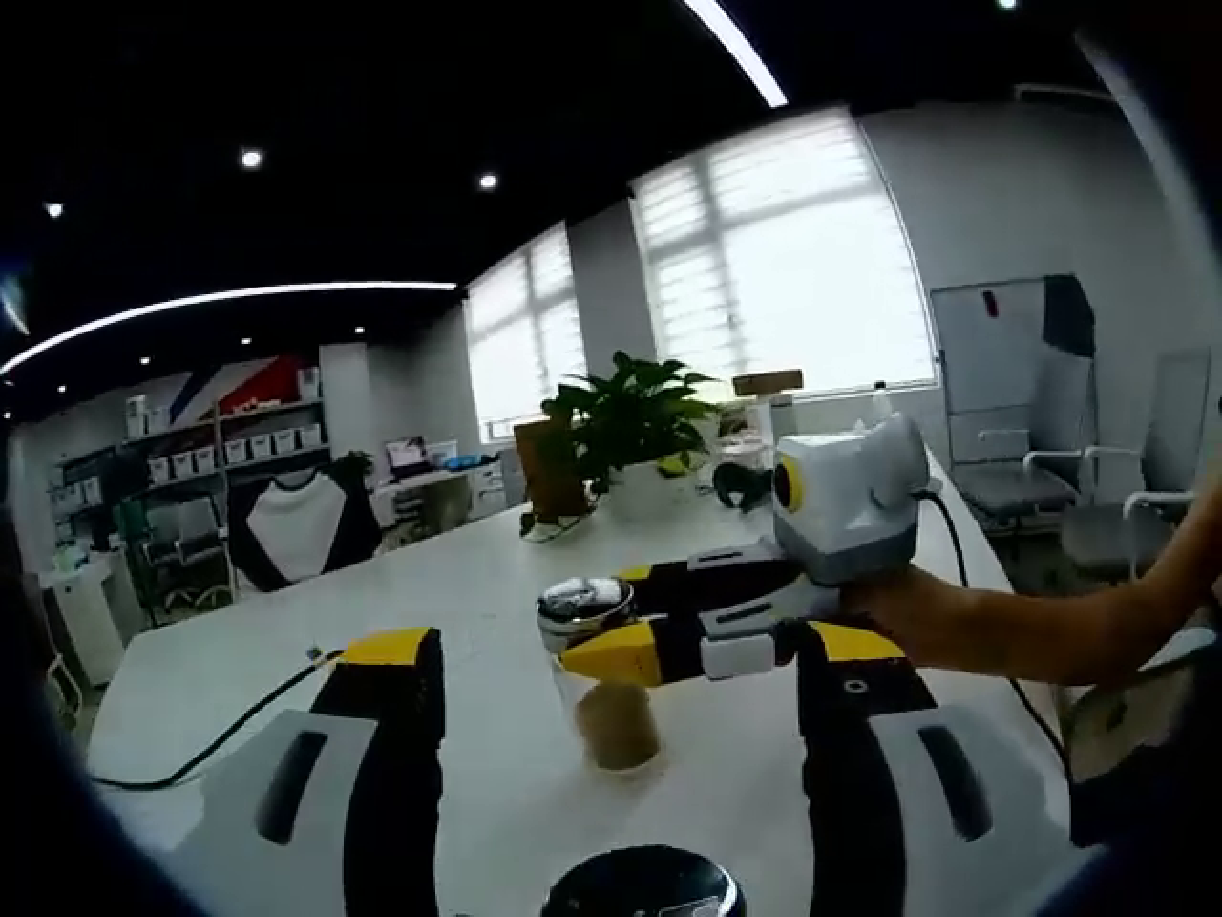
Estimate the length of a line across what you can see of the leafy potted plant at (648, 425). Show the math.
Real size: about 29.1 cm
Endpoints: (578, 466), (695, 398)
Size in the image = sqrt((695 - 578)^2 + (466 - 398)^2) = 135 px
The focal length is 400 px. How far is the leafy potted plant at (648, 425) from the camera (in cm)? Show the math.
Distance from the camera = focal length * real size / size in the image = 400 * 29.1 / 135 = 86.2 cm
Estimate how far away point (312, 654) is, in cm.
27.0
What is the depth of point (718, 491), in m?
0.853
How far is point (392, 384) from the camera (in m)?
4.628
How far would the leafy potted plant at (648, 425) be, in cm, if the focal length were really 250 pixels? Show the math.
Distance from the camera = focal length * real size / size in the image = 250 * 29.1 / 135 = 53.9 cm
